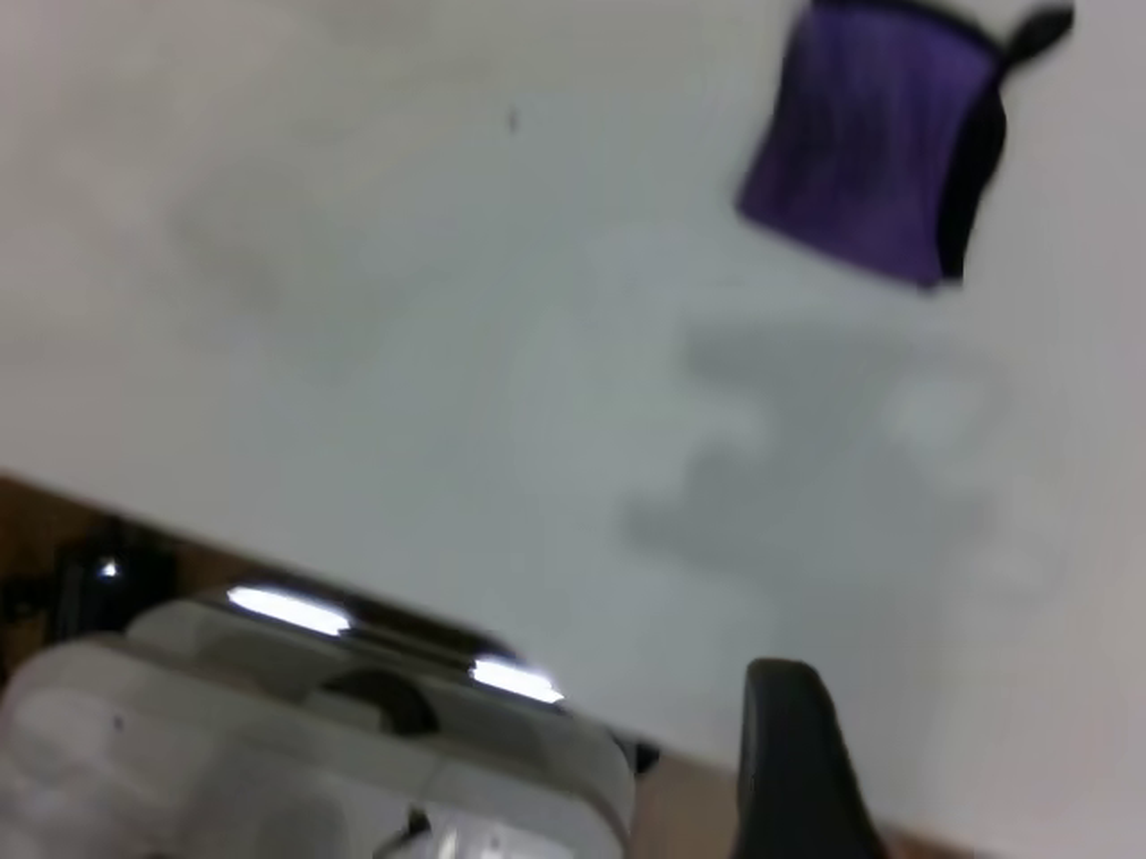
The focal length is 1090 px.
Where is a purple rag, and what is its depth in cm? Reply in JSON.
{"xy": [876, 145], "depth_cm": 48.1}
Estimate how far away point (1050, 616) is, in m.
0.50
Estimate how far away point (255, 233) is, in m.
0.53
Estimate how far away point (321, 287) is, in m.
0.53
